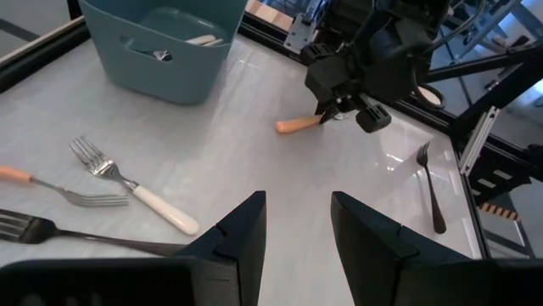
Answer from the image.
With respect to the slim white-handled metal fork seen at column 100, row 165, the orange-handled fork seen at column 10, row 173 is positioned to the left in the frame.
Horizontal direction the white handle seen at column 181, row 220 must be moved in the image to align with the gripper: right.
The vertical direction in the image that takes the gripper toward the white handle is down.
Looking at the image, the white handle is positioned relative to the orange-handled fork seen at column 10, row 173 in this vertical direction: down.
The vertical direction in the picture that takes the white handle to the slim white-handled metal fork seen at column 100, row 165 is up.
